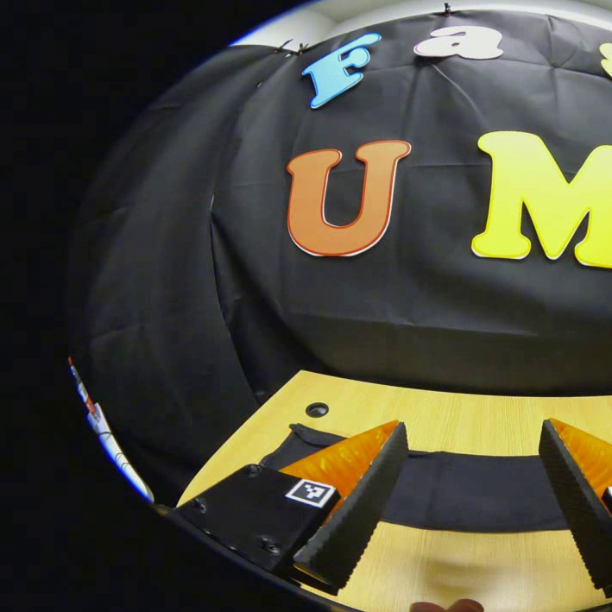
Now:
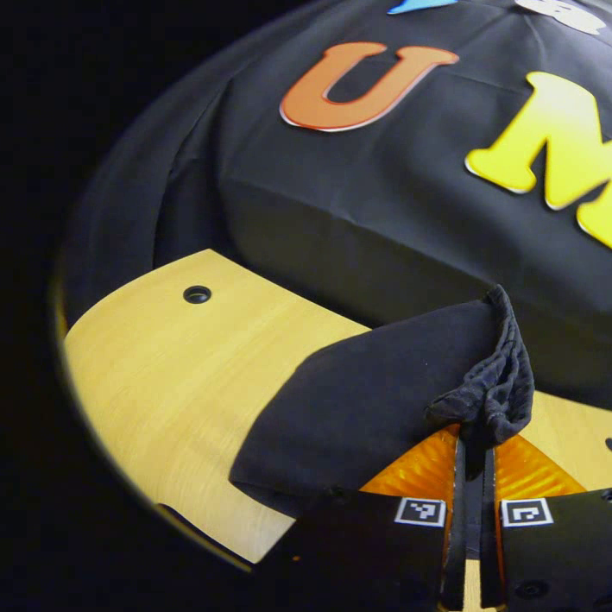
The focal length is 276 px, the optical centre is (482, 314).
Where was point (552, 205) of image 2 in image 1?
[552, 257]
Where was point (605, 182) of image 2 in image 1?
[585, 216]
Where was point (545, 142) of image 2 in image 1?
[523, 206]
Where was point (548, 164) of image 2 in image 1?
[535, 224]
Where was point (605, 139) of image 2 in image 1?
[568, 177]
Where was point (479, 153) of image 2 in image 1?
[479, 238]
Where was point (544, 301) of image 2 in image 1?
[579, 330]
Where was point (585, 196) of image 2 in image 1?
[574, 236]
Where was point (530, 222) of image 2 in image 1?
[541, 277]
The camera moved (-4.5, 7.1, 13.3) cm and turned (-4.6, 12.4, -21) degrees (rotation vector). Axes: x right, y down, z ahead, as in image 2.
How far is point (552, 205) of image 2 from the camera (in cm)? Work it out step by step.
Same point in image 1: (552, 257)
Lens distortion: too large to triangulate
Depth ≈ 42.7 cm
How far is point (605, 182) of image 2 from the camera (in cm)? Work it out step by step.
Same point in image 1: (585, 216)
Lens distortion: too large to triangulate
Depth ≈ 41.4 cm
